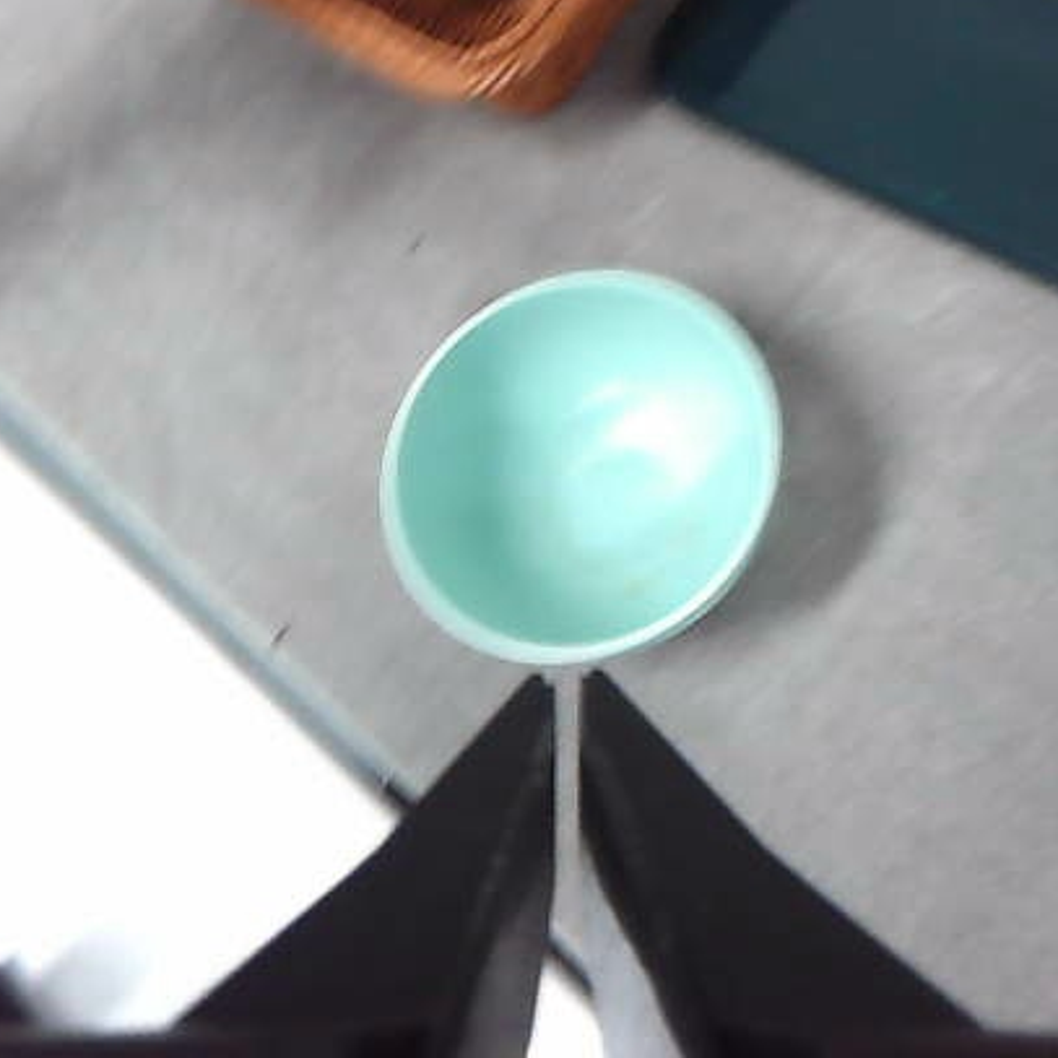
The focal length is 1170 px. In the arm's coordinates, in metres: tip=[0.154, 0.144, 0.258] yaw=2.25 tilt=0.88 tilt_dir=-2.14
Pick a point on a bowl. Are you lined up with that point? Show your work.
Bowl: at (578, 479)
Going straight down, the gripper lands at: (868, 891)
Offset right in the image ≈ -0.080 m
Offset up in the image ≈ 0.129 m
Image right, in the arm's axes = (cos(yaw), sin(yaw)) = (cos(2.25), sin(2.25)) = (-0.628, 0.778)
Image up, in the arm's axes = (-sin(yaw), cos(yaw)) = (-0.778, -0.628)
Move = offset right · image right + offset up · image up = -0.080 · (-0.628, 0.778) + 0.129 · (-0.778, -0.628) = (-0.050, -0.143) m
Target = tip + move = (0.154, 0.144) + (-0.050, -0.143) = (0.104, 0.001) m
Length of the move = √((-0.050)² + (-0.143)²) = 0.151 m
Lined up (within 0.02 m)? 0.151 ≥ 0.02, so no
